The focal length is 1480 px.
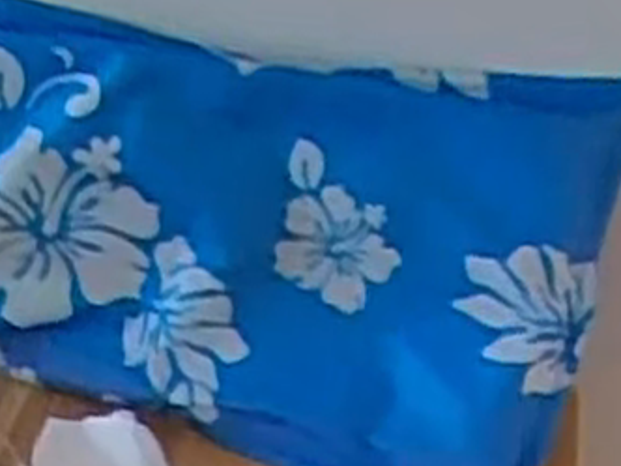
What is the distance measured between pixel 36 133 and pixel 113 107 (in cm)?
4.2

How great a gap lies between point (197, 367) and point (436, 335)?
108mm

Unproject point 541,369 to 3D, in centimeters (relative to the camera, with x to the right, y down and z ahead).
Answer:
(9.5, 5.6, 62.2)

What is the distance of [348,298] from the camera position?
25.38 inches

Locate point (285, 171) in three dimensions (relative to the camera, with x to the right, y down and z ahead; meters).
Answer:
(-0.011, -0.026, 0.629)

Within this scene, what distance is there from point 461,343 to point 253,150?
0.393ft

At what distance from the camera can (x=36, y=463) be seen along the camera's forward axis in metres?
0.65

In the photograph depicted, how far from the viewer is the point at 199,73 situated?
618mm

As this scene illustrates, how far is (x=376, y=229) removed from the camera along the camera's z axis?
630mm

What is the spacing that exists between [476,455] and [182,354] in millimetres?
137

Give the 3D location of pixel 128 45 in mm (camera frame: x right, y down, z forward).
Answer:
(-77, -79, 618)

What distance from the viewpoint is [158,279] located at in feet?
2.16

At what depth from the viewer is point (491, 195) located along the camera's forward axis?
0.62 meters

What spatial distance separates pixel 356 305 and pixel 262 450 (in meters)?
0.08

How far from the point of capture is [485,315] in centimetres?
63.0

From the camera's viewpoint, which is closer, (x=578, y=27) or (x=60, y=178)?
(x=578, y=27)

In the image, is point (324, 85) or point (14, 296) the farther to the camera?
point (14, 296)

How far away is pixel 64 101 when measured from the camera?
0.63 metres

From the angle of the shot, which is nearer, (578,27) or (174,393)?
(578,27)

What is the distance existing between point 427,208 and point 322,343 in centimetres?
7.8

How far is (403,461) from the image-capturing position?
2.078 feet
